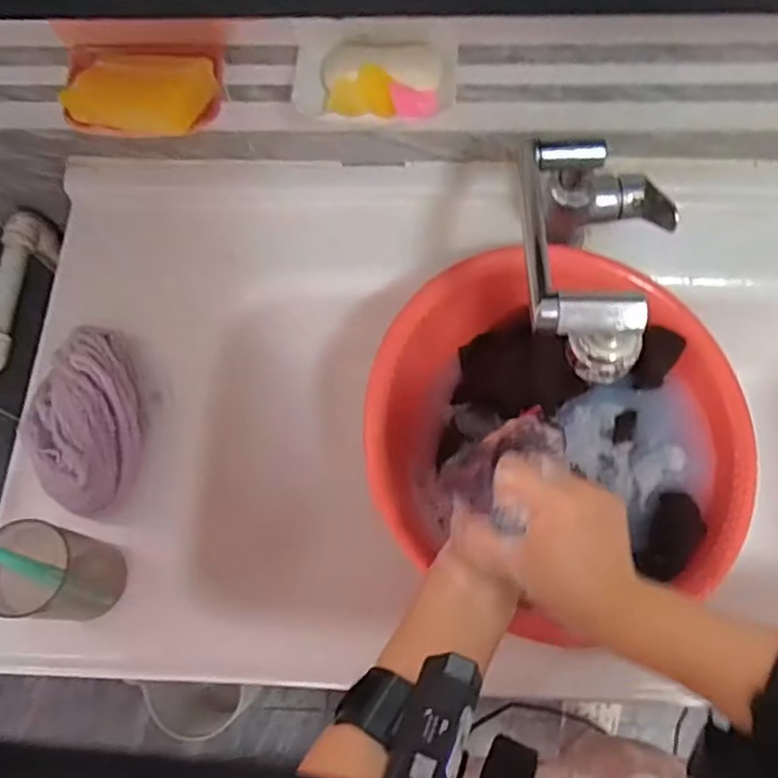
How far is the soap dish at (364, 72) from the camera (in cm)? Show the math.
Edges: (294, 72), (457, 72)
Physical size ≈ 13.0 cm
Size in pixels = 457 - 294 = 163 px
Focal length ≈ 670 px
Distance from the camera = focal length · physical size / size in pixels = 670 · 13.0 / 163 = 53.4 cm
